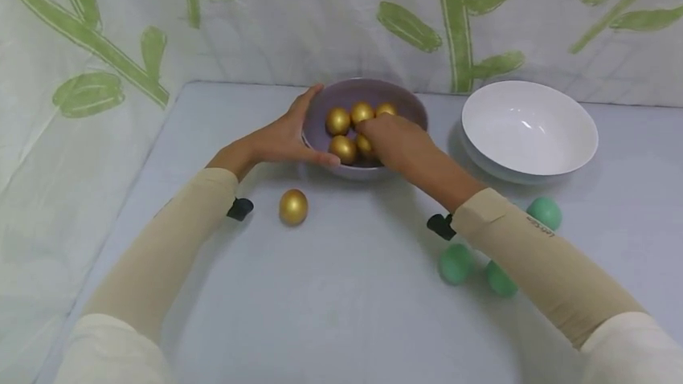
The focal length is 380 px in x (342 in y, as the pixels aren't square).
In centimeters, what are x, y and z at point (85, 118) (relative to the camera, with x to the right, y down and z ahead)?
(-33.8, -10.8, 50.9)

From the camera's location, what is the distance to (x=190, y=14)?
0.559 metres

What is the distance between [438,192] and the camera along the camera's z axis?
45.0 cm

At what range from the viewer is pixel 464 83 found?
0.665 m

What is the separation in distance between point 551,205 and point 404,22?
0.378 m

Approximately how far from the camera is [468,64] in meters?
0.622

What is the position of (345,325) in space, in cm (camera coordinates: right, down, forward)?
(0.6, 19.4, 52.7)

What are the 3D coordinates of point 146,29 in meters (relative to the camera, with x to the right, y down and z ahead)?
(-0.308, -0.283, 0.585)

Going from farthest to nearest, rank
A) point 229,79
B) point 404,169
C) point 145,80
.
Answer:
point 229,79
point 145,80
point 404,169

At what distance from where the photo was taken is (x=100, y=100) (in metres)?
0.526

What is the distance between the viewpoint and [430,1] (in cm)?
51.2

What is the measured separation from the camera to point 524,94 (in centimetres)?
59.0

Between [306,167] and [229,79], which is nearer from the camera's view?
[306,167]

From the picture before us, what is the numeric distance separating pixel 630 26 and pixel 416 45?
303 millimetres

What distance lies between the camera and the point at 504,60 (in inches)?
23.42

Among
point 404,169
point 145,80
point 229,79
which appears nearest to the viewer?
point 404,169

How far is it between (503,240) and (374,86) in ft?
1.121

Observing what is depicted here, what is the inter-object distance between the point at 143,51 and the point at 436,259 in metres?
0.574

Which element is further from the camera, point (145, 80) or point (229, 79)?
point (229, 79)

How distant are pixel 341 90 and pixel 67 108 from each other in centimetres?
37.6

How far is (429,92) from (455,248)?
34.5cm

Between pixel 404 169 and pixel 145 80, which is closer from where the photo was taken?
pixel 404 169

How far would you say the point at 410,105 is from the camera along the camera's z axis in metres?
0.615
